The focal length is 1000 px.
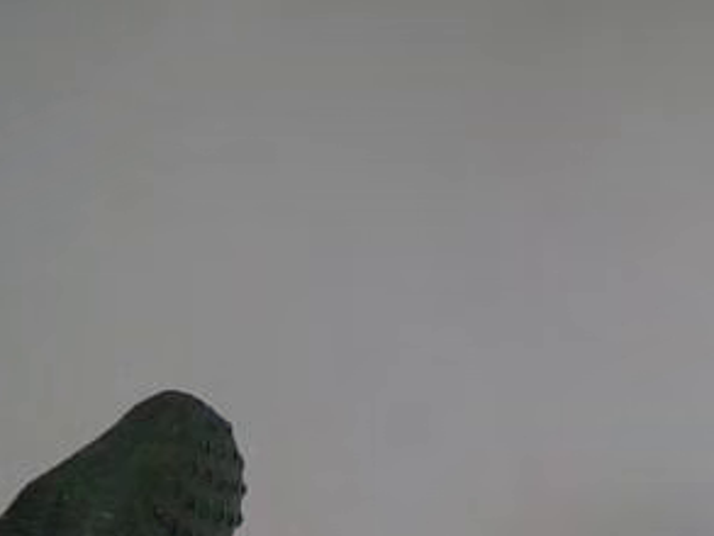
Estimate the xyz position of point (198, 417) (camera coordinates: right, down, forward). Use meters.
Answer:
(-0.015, 0.014, 0.095)

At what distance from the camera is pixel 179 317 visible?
0.267 m

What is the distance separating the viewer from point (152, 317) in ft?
0.884

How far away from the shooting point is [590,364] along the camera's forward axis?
0.224 meters

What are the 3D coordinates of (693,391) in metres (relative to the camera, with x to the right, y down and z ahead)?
(0.074, 0.027, 0.211)

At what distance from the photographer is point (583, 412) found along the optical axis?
21.0 centimetres

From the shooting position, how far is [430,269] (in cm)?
26.9

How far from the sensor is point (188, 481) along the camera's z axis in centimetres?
8.8

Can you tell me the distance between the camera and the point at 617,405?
21.1 centimetres

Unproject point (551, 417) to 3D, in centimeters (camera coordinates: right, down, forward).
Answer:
(4.2, 3.2, 21.0)

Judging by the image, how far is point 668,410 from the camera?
0.207 meters

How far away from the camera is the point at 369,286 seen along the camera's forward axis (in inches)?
10.49
